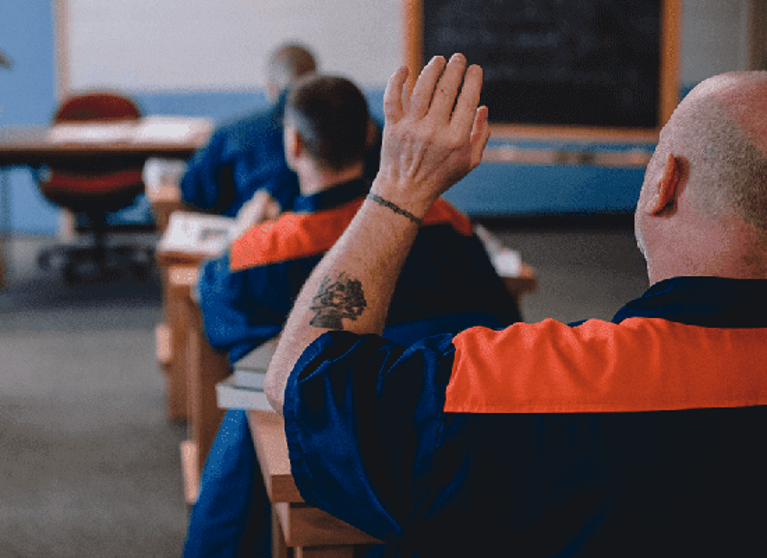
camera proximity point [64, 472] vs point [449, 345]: point [449, 345]
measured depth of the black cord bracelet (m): 1.4
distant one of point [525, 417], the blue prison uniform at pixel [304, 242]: blue prison uniform at pixel [304, 242]
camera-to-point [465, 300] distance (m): 2.1
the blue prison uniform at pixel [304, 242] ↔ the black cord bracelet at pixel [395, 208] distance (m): 0.7
